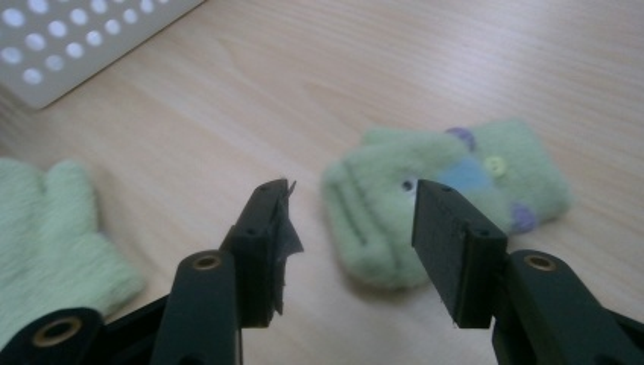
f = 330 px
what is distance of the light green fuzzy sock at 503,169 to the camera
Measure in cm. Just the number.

15.9

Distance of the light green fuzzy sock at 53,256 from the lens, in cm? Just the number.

14.6

